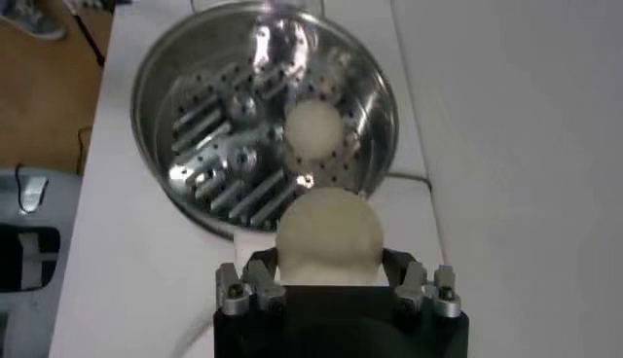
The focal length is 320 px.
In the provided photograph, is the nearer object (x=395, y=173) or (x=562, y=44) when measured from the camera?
(x=562, y=44)

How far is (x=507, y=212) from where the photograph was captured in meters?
0.423

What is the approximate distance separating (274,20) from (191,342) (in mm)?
457

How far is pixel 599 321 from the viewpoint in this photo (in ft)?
1.020

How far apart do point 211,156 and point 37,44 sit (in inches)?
61.49

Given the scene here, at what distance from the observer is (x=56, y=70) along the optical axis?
4.428 ft

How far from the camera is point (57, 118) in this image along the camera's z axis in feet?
4.185

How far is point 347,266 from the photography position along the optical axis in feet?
0.718

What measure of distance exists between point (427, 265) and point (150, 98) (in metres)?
0.484

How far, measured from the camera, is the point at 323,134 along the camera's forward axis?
15.29 inches

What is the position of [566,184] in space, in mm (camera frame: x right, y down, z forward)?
(278, 4, 349)

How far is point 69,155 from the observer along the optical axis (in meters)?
1.229

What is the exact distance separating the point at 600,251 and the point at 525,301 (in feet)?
0.374

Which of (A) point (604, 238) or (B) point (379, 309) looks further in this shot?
(A) point (604, 238)

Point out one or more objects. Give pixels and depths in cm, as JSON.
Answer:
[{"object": "held baozi", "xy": [326, 233], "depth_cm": 22.4}, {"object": "steamer", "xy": [196, 89], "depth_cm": 42.4}]

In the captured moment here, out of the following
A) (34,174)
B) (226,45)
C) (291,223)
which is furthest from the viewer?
(34,174)

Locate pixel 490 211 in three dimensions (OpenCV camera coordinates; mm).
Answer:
(251, 45, 454)

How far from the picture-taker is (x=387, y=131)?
373 millimetres
